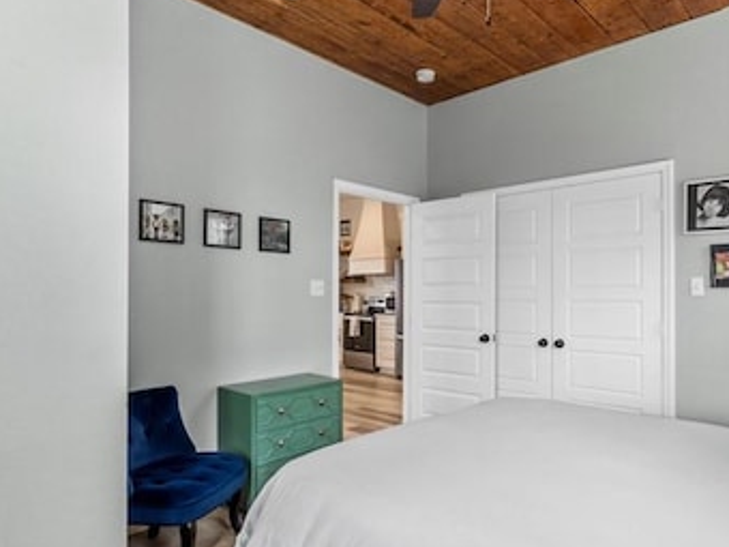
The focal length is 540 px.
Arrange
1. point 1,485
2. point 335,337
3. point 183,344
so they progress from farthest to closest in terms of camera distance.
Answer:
point 335,337 > point 183,344 > point 1,485

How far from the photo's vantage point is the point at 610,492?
1295 mm

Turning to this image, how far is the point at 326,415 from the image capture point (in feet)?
10.7

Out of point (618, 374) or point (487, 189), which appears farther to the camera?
point (487, 189)

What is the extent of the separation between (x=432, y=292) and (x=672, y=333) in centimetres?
187

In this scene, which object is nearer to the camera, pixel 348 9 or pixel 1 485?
pixel 1 485

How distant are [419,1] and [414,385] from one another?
9.78 feet

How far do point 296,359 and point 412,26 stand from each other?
7.22 feet

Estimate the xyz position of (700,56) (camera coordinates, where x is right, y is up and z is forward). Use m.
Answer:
(2.00, 1.29, 3.00)

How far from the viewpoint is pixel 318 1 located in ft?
10.1

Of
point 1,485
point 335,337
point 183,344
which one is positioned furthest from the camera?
point 335,337

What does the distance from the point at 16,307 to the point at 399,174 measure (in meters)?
3.12

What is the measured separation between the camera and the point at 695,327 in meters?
2.94

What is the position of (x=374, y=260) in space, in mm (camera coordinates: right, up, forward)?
(211, 180, 7975)

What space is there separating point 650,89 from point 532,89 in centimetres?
87

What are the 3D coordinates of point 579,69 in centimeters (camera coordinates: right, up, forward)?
(150, 139, 358)

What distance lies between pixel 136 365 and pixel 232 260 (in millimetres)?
785

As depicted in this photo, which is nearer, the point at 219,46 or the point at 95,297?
the point at 95,297

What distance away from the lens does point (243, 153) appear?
135 inches

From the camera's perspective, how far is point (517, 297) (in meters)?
3.77

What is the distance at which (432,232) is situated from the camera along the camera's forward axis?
14.4ft

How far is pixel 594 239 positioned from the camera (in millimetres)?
3388

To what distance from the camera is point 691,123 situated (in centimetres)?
303
